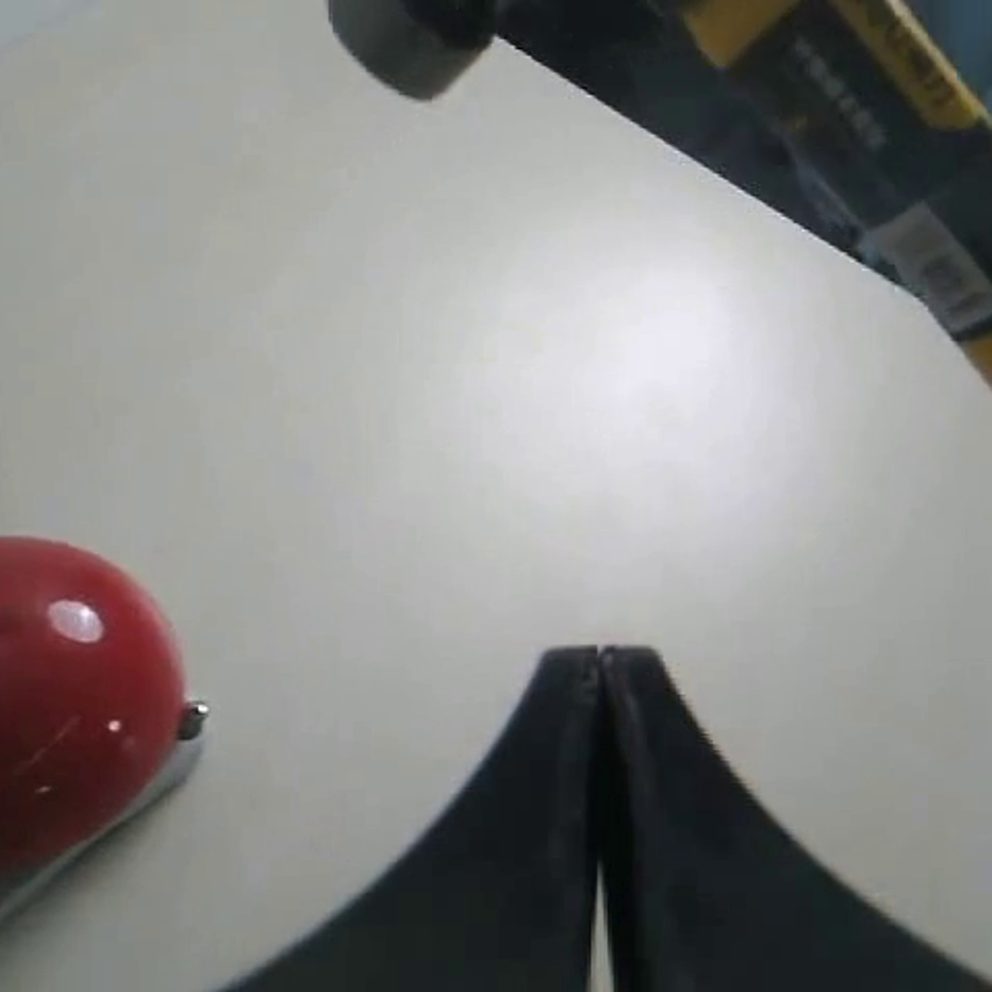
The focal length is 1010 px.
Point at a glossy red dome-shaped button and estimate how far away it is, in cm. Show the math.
Pixel: (56, 656)
Edges: (59, 544), (59, 854)
Span in pixels = 854 - 544 = 310 px
Physical span ≈ 8.1 cm
Distance = focal length * physical span / span in pixels = 1010 * 8.1 / 310 = 26.4 cm
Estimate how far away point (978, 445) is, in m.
0.60
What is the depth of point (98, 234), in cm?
42.4
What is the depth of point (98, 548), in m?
0.35
